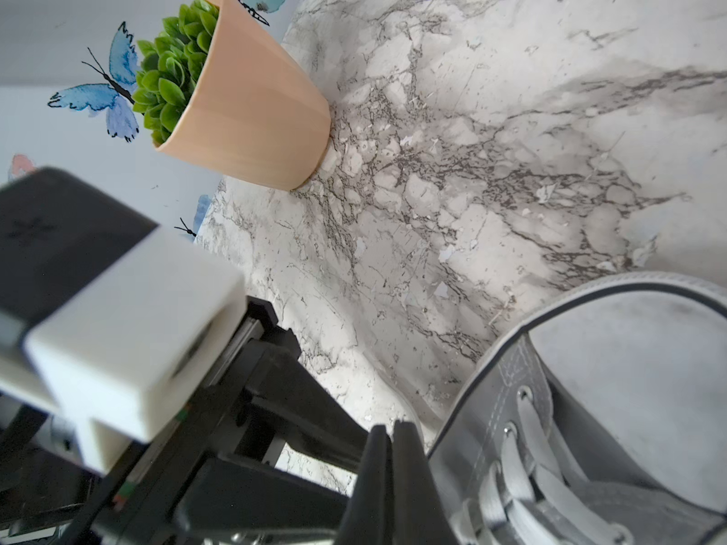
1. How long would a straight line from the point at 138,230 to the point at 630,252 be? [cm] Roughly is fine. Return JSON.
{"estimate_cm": 19}
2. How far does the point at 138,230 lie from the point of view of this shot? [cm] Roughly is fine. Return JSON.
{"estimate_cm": 8}
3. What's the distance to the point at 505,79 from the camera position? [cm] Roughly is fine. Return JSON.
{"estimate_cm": 20}
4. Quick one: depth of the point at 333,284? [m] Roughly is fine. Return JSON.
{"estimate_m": 0.27}
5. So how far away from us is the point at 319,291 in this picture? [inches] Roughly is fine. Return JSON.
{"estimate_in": 11}
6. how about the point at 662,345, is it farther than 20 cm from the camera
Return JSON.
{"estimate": false}
